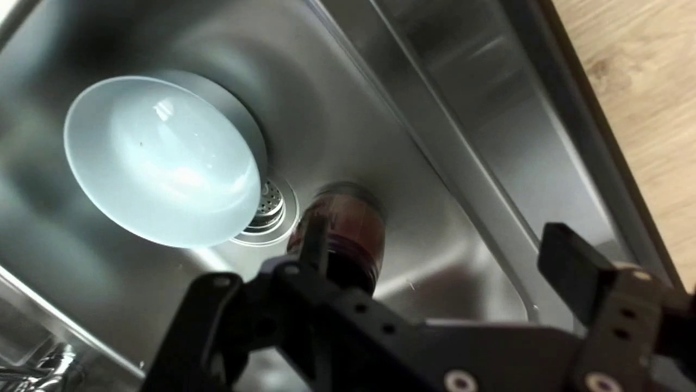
Find the distance between the brown cup near (353, 222) and the camera. [cm] Digits only.

38.4

If you stretched a string from the brown cup near (353, 222) straight to the drain near (274, 202), how long would it be (cm)? Digits only.

11.5

Depth estimate for the spot at (4, 360), please. [cm] Digits only.

40.0

How far off is the drain near (274, 202) from whoever took this picture (cm)? Digits only.

45.4

